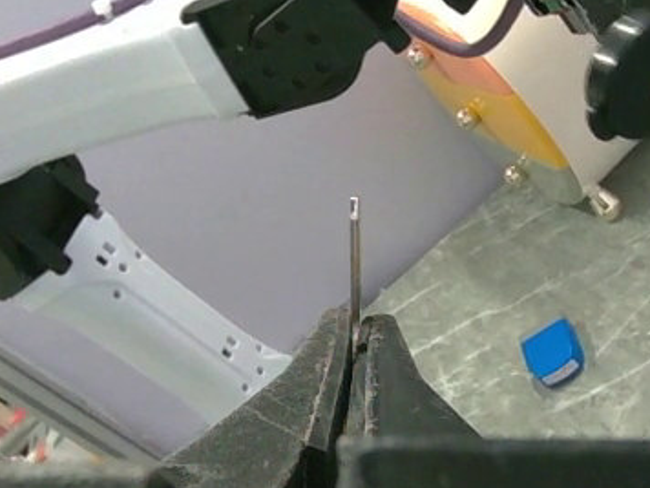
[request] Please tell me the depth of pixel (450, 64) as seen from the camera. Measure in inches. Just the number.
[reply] 25.4
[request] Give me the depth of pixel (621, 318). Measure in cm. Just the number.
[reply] 60.6
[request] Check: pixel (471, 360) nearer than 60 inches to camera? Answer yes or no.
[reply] Yes
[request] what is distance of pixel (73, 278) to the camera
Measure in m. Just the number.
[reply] 0.484
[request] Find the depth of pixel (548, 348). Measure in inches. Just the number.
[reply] 24.2
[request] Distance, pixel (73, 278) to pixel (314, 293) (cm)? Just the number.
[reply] 44.8
